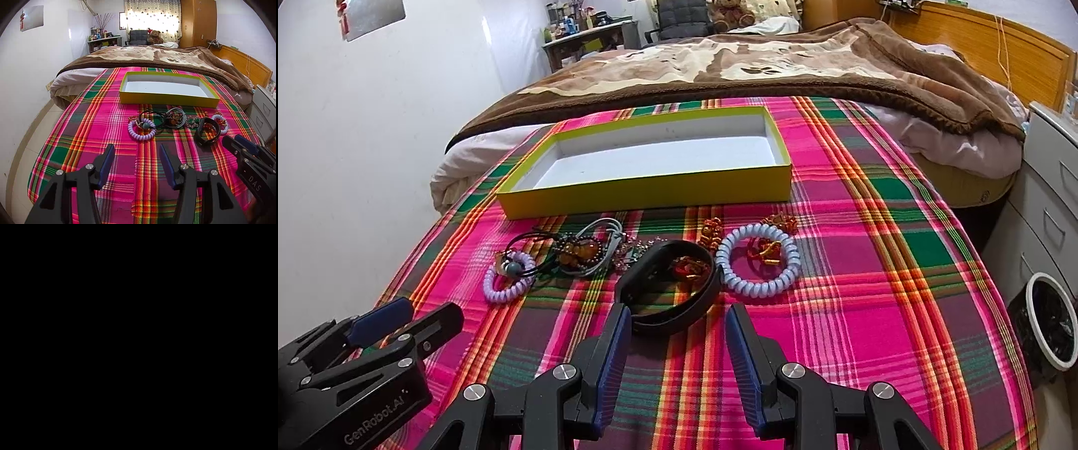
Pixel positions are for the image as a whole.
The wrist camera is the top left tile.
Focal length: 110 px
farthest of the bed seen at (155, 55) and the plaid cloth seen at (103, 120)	The bed
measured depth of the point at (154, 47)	1485 mm
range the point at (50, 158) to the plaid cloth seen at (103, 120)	141 mm
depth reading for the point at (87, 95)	290 mm
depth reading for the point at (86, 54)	1838 mm
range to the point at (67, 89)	596 mm
